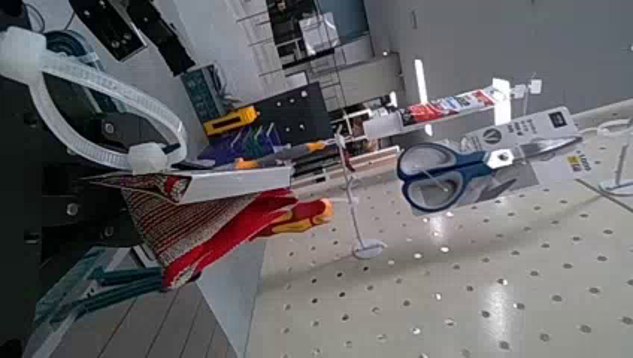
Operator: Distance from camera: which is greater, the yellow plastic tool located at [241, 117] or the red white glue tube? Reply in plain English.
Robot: Seen from the camera, of the yellow plastic tool located at [241, 117] and the red white glue tube the further one is the yellow plastic tool.
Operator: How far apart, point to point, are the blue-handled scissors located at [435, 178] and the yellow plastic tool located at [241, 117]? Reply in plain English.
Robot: The estimated distance from the yellow plastic tool located at [241, 117] to the blue-handled scissors located at [435, 178] is 283.0 cm.
